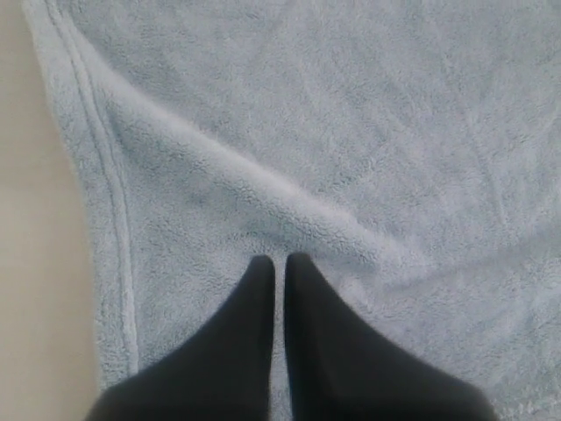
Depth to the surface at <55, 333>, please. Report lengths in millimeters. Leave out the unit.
244
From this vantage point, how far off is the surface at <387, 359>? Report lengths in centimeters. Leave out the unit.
6.7
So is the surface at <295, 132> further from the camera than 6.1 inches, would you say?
yes
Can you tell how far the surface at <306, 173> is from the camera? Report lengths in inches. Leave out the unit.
10.4
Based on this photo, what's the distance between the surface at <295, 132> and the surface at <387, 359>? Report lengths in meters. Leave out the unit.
0.211
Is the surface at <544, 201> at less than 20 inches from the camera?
yes
